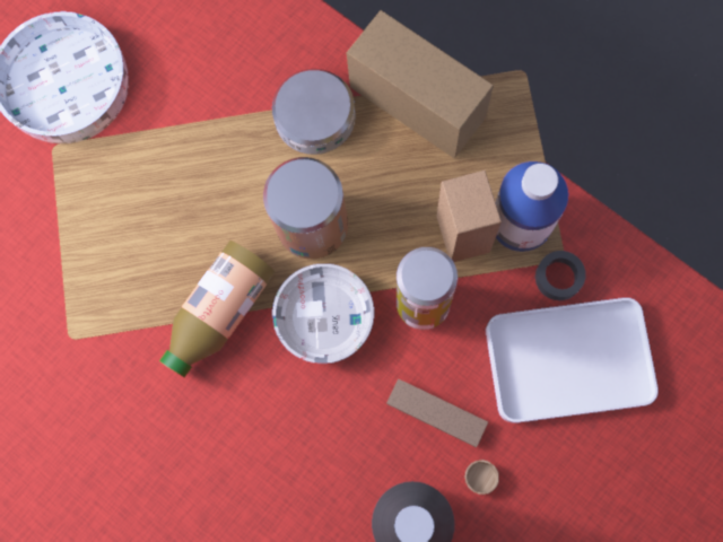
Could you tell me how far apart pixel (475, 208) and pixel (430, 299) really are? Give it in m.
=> 0.099
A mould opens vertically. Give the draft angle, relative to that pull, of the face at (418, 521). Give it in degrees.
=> 90
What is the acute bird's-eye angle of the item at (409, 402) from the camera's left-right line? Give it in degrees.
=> 26
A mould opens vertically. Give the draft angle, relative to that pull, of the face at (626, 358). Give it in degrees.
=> 90
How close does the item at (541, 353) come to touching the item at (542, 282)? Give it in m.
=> 0.008
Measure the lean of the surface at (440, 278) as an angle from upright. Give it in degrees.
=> 90
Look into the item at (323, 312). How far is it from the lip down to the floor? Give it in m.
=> 0.021
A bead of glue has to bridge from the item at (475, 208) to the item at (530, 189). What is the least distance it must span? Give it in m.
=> 0.009
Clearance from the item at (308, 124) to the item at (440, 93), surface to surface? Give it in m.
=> 0.008
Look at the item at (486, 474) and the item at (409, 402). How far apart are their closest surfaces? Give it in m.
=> 0.013
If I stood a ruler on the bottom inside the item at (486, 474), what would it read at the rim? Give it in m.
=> 0.011
